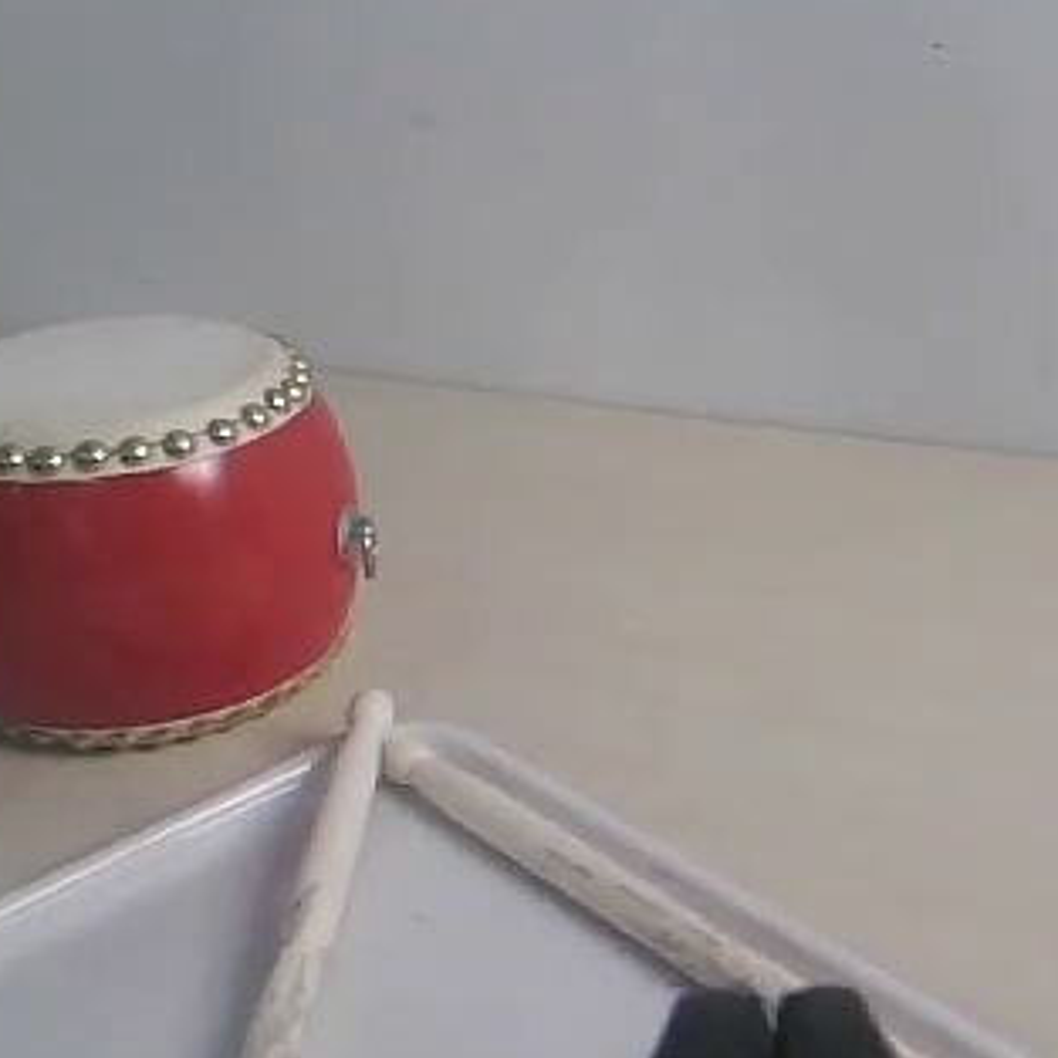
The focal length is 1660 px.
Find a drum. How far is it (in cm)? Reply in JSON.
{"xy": [133, 539], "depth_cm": 48.1}
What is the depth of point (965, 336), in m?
0.693
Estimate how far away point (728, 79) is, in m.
0.676
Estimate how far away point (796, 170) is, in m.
0.683
